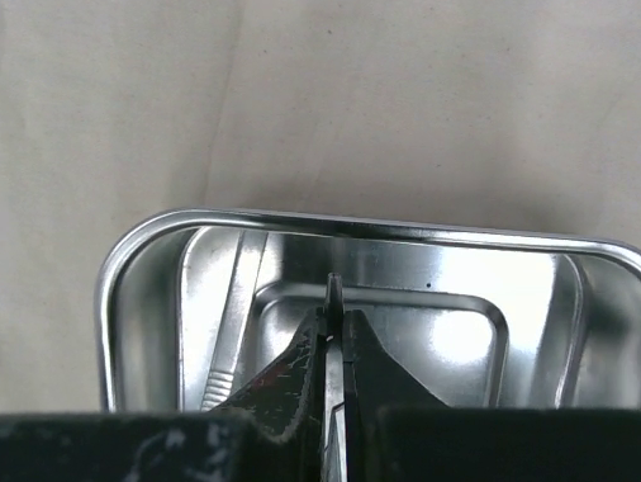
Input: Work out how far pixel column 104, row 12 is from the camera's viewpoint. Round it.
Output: 16 cm
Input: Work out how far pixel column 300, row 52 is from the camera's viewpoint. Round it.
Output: 16 cm
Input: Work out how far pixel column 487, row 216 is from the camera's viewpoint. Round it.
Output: 17 cm
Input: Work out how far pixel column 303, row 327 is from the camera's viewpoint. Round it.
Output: 13 cm
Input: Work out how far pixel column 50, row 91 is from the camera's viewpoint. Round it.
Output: 17 cm
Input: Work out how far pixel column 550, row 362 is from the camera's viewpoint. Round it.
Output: 18 cm
